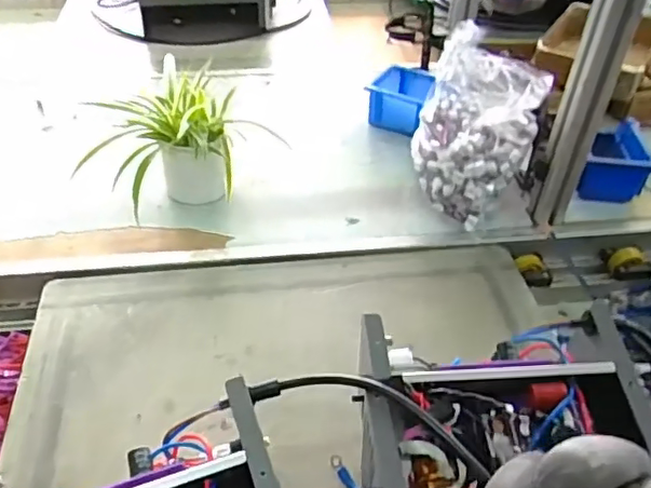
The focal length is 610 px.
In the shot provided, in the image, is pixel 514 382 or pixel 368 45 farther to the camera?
pixel 368 45

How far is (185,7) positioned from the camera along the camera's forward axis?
4.204ft

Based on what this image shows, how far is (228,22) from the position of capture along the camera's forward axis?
131.7 centimetres

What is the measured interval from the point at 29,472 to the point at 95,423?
2.78 inches

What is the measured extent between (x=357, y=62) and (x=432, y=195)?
1.739 ft

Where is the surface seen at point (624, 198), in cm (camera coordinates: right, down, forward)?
(43.3, -6.6, 88.8)

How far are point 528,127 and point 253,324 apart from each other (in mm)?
449

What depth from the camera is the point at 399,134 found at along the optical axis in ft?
3.364

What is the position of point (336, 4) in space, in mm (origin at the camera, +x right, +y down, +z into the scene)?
(30, -661, 1695)

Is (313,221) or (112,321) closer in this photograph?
(112,321)

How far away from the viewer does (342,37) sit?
1341 millimetres

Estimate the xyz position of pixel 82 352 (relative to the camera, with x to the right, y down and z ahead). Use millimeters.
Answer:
(-268, 120, 675)

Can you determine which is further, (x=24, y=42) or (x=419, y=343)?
(x=24, y=42)

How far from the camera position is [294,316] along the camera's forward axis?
2.345 ft

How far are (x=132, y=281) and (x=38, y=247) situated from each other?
139 millimetres

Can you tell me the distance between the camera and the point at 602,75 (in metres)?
0.694

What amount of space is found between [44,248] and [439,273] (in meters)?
0.510

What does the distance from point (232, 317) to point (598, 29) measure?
1.712 feet

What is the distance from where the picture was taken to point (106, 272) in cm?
76.9

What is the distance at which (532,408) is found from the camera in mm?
470

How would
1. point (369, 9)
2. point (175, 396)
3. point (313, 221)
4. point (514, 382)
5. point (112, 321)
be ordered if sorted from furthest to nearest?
1. point (369, 9)
2. point (313, 221)
3. point (112, 321)
4. point (175, 396)
5. point (514, 382)

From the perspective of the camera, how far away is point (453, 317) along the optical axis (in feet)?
2.417

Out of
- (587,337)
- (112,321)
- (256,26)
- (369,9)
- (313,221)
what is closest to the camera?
(587,337)
